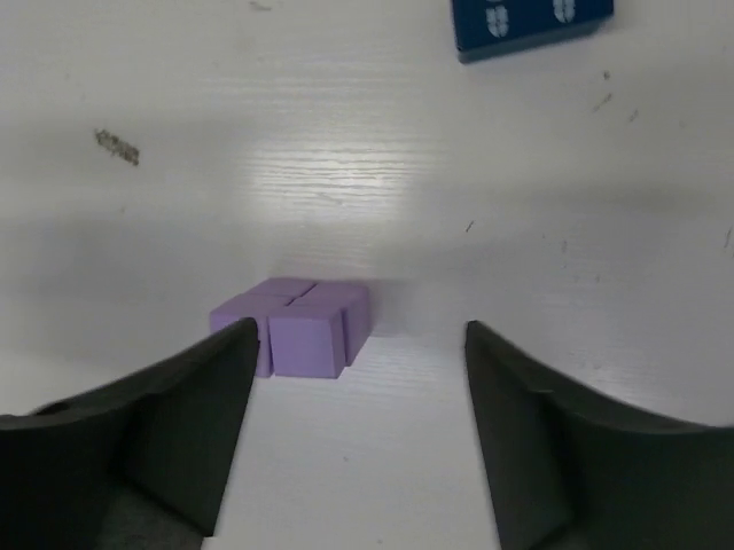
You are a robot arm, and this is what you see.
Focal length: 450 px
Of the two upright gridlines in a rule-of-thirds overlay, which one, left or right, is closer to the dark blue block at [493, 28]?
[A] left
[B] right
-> [B] right
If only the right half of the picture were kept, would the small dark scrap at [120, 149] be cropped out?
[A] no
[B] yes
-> [B] yes
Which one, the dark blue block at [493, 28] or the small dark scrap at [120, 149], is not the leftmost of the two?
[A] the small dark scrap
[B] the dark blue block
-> [B] the dark blue block
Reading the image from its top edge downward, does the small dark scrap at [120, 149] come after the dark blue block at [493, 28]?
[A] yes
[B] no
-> [A] yes
